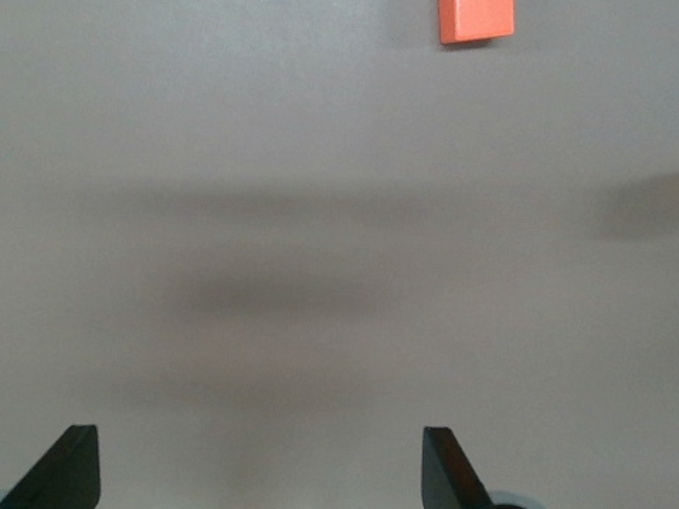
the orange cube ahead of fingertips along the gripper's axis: 12.0 in
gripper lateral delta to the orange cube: 6.2 in right
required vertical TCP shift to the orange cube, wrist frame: 8.7 in up
